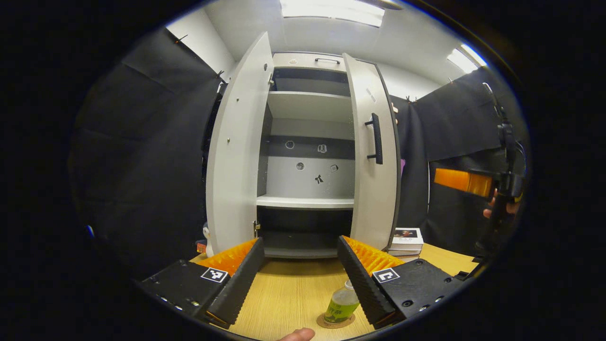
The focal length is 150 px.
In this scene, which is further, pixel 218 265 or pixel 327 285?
pixel 327 285

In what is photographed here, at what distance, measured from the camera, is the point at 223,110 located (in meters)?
0.20

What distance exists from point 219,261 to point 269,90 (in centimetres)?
59.6

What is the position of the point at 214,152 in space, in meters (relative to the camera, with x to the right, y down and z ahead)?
(-0.126, -0.032, 0.189)

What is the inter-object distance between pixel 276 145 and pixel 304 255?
0.56 metres

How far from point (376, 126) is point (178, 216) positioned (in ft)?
3.56

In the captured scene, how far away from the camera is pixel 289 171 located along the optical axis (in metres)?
0.72

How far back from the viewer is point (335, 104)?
0.56m

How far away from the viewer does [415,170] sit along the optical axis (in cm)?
103.5

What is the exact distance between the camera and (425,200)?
1.03 metres

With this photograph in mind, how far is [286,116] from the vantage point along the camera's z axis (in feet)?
2.28

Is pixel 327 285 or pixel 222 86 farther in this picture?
pixel 222 86

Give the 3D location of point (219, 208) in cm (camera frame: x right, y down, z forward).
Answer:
(-12.8, 6.3, 20.3)

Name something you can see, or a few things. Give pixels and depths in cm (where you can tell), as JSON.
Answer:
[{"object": "table", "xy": [289, 293]}, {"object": "cabinet", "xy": [307, 156], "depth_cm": 72.2}, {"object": "coaster", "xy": [329, 325]}]

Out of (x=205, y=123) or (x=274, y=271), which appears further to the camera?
(x=205, y=123)

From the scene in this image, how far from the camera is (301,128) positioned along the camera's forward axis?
0.72 meters

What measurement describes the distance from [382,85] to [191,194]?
126.5 cm

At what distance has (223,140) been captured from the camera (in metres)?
0.21
